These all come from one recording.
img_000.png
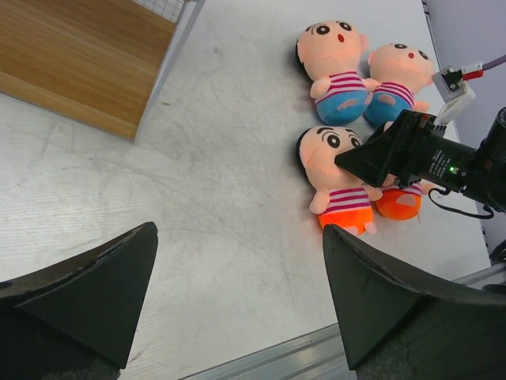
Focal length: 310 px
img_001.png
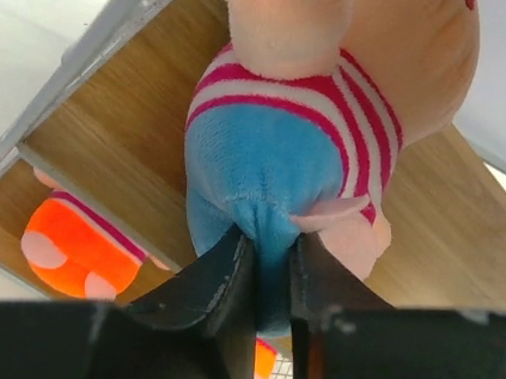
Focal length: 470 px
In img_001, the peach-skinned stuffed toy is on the right.
